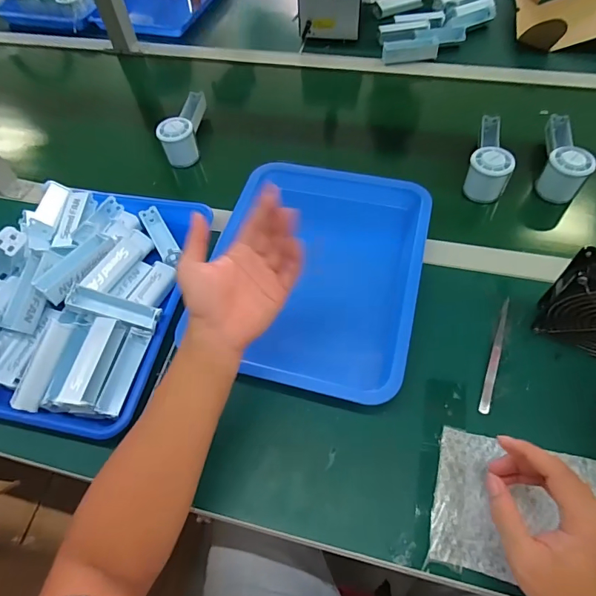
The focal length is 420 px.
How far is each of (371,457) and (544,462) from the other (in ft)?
0.540

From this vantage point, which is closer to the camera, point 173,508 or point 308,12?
point 173,508

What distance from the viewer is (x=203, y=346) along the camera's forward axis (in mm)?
375

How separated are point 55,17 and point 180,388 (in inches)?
40.70

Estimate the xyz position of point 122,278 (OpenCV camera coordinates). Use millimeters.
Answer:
(-221, -25, 529)

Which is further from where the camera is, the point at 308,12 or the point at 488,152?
the point at 308,12

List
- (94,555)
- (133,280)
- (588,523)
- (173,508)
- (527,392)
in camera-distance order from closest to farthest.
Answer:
(588,523) < (94,555) < (173,508) < (527,392) < (133,280)

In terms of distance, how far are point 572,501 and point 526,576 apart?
0.064 m

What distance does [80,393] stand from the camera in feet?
1.426

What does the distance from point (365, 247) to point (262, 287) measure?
0.724 feet

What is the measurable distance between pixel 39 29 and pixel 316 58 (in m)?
0.673

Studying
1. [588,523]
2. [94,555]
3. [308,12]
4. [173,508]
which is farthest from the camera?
[308,12]

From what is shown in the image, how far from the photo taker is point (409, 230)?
0.565 meters

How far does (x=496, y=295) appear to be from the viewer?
519 mm

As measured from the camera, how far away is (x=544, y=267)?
20.92 inches

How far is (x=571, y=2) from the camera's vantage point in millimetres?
847

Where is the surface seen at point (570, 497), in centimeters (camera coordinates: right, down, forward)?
(19.9, 14.6, 30.6)

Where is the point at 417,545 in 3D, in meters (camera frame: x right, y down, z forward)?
(0.112, 0.231, 0.392)

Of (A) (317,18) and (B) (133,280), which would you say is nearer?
(B) (133,280)

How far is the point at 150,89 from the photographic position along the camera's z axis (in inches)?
38.82

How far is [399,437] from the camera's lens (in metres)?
0.444

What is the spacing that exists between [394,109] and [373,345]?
3.386 ft

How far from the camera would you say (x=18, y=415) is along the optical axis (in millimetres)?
451
